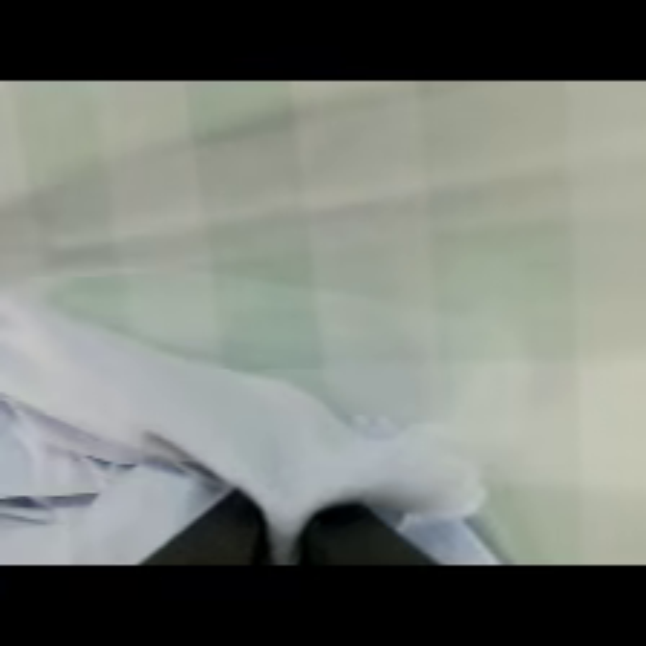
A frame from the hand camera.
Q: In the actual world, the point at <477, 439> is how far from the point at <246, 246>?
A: approximately 10.5 cm
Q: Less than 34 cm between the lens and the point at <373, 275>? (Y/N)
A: Y
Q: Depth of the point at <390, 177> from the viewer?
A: approximately 21.2 cm
